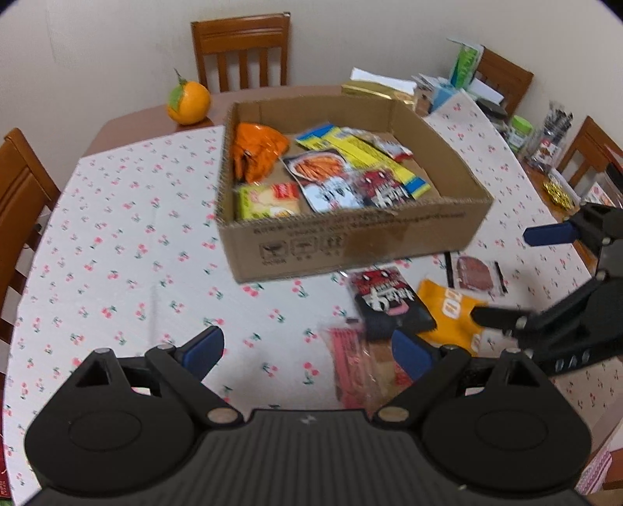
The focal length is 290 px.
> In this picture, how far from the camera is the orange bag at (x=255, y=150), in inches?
about 12.6 inches
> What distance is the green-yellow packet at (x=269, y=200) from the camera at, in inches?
about 10.7 inches
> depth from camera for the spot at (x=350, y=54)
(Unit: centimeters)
about 104.4 centimeters
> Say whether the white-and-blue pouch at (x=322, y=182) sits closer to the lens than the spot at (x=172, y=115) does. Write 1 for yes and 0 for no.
1
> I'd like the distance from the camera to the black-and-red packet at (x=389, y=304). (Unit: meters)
about 0.215 meters
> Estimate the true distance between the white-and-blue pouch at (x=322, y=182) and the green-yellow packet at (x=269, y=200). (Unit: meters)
about 0.067 meters
